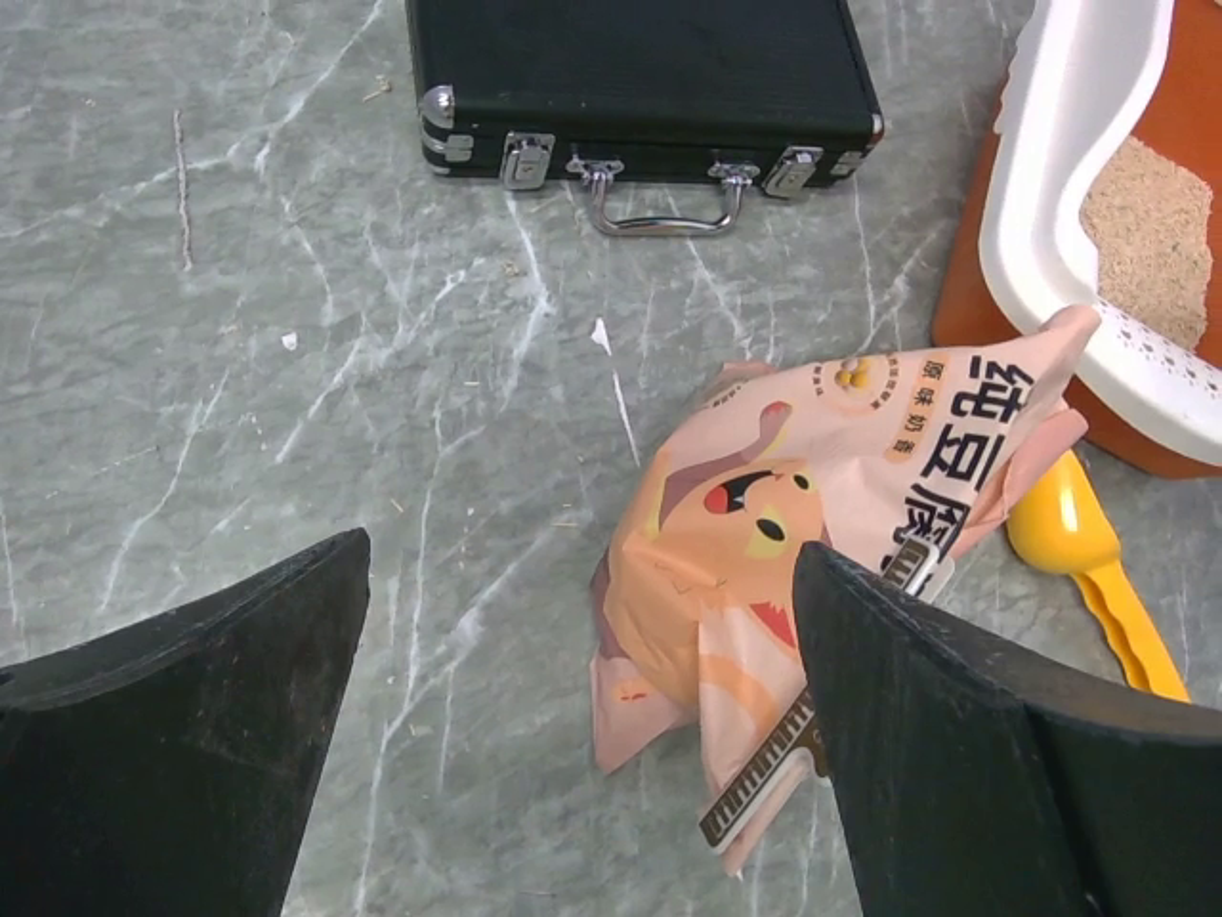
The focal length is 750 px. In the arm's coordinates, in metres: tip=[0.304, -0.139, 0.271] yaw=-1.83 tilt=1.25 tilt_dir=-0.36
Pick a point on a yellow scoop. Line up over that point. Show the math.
Yellow scoop: at (1058, 526)
Where the gripper would land: (454, 662)
Offset right in the image: about 0.349 m
Offset up in the image: about 0.086 m
Image right, in the arm's axes = (cos(yaw), sin(yaw)) = (cos(-1.83), sin(-1.83)) = (-0.256, -0.967)
Image up, in the arm's axes = (-sin(yaw), cos(yaw)) = (0.967, -0.256)
Move = offset right * image right + offset up * image up = 0.349 * (-0.256, -0.967) + 0.086 * (0.967, -0.256) = (-0.006, -0.359) m
Goal = tip + move = (0.304, -0.139) + (-0.006, -0.359) = (0.298, -0.498) m
Length of the move = sqrt((-0.006)^2 + (-0.359)^2) = 0.359 m
Lined up to begin with (within 0.02 m)? 0.359 >= 0.02, so no
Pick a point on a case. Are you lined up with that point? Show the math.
Case: at (732, 94)
Where the gripper would land: (454, 662)
Offset right in the image: about 0.134 m
Offset up in the image: about 0.337 m
Image right, in the arm's axes = (cos(yaw), sin(yaw)) = (cos(-1.83), sin(-1.83)) = (-0.256, -0.967)
Image up, in the arm's axes = (-sin(yaw), cos(yaw)) = (0.967, -0.256)
Move = offset right * image right + offset up * image up = 0.134 * (-0.256, -0.967) + 0.337 * (0.967, -0.256) = (0.292, -0.216) m
Goal = tip + move = (0.304, -0.139) + (0.292, -0.216) = (0.596, -0.355) m
Length of the move = sqrt(0.292^2 + (-0.216)^2) = 0.363 m
Lined up (within 0.02 m)? 0.363 >= 0.02, so no
